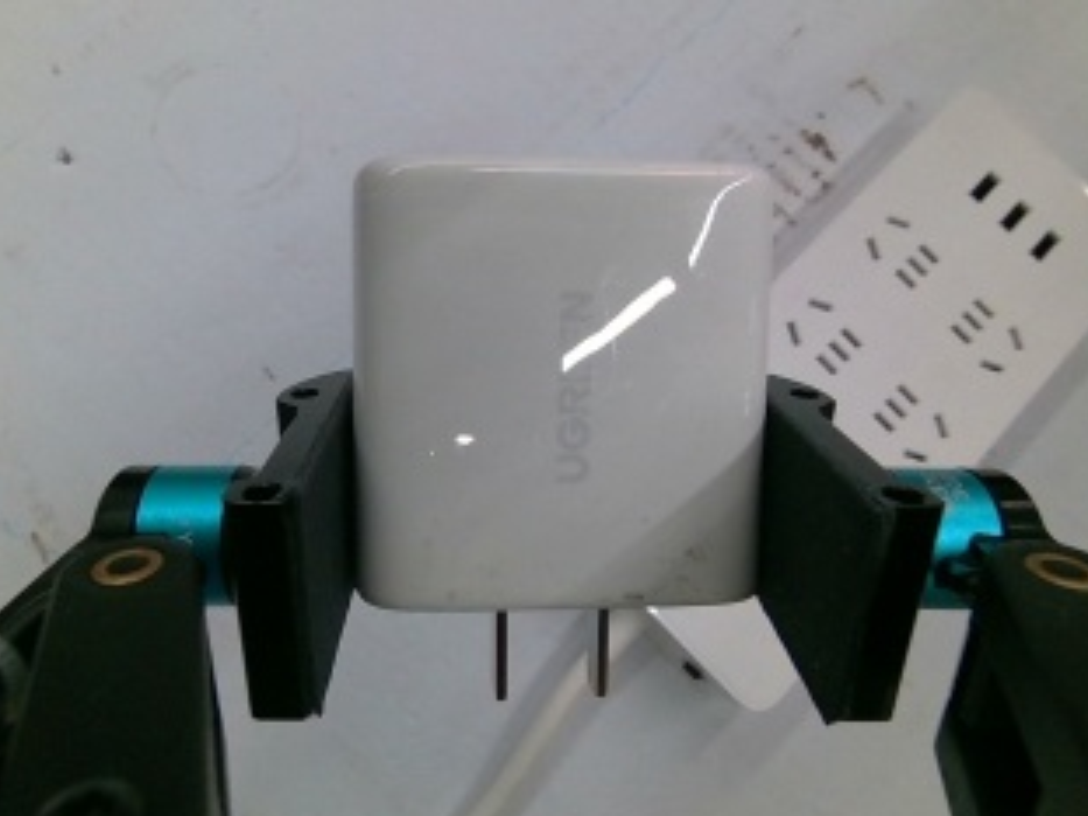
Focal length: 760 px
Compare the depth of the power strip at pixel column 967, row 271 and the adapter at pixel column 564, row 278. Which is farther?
the power strip
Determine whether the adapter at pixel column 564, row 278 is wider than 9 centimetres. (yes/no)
no
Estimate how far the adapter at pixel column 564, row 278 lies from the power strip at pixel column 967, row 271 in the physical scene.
223 millimetres
